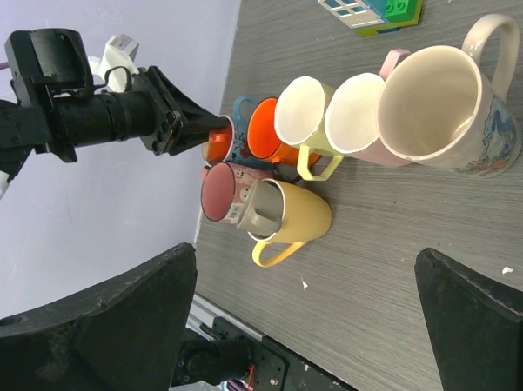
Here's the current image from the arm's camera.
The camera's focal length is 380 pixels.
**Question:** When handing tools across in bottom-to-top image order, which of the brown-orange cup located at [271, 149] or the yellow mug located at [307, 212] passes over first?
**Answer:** the yellow mug

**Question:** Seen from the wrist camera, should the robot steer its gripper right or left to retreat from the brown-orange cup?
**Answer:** right

